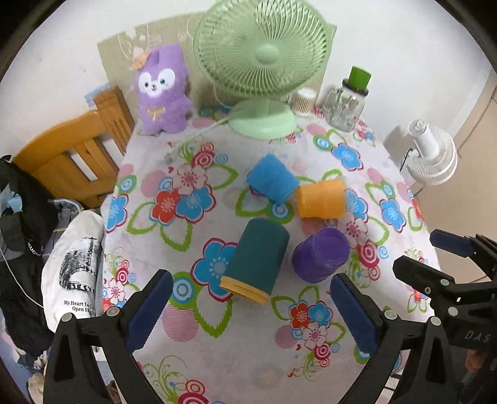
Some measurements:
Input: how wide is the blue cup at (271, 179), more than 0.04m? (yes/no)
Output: yes
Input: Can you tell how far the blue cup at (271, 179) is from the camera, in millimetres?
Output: Approximately 296mm.
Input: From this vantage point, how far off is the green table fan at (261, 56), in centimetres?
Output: The depth is 20.5cm.
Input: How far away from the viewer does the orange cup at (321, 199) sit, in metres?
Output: Close to 0.282m.
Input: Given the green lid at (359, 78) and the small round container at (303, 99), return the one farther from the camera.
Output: I'd go with the small round container.
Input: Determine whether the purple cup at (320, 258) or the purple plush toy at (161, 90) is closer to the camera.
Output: The purple cup, by the look of it.
